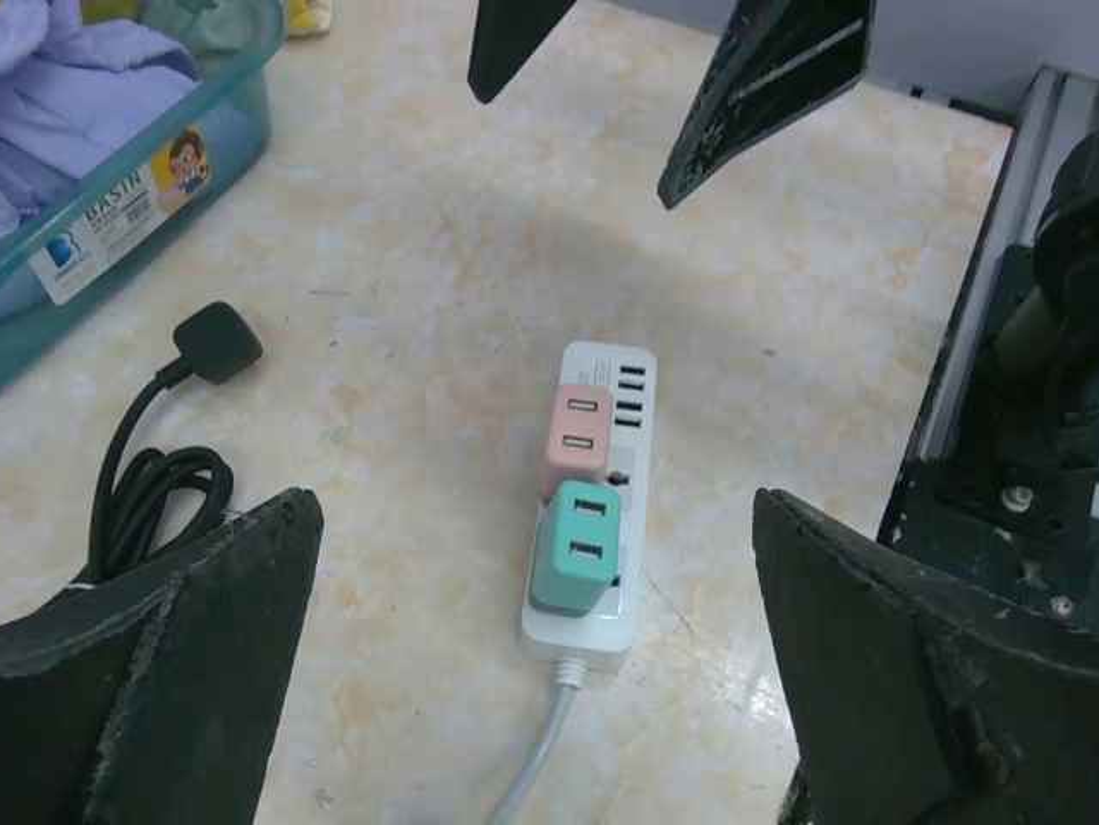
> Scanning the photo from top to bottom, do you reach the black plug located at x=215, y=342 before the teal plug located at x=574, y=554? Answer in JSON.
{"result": "yes"}
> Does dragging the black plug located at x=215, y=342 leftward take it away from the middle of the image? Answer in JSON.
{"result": "yes"}
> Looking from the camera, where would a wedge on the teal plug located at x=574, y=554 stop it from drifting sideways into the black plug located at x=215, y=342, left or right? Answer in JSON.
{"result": "left"}
